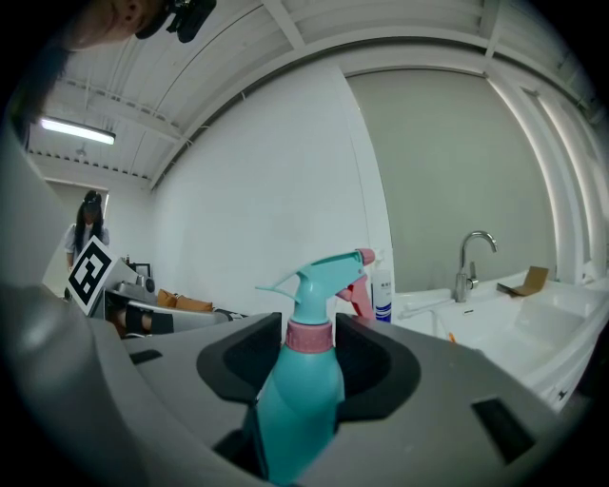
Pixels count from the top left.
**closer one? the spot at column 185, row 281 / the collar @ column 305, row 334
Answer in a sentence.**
The nearer one is the collar @ column 305, row 334.

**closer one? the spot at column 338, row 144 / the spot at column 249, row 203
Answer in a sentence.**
The nearer one is the spot at column 338, row 144.

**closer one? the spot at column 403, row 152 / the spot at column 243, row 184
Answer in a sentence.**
The nearer one is the spot at column 403, row 152.

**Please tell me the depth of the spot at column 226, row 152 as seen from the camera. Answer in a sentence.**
I'd say 107.7 centimeters.

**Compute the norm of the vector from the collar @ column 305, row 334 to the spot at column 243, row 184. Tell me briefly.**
Straight line: 106.9 centimeters.

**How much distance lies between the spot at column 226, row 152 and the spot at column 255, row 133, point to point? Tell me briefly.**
Estimated: 34.2 centimeters.

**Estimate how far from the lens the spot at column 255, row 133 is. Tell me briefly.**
Looks like 94.6 centimeters.

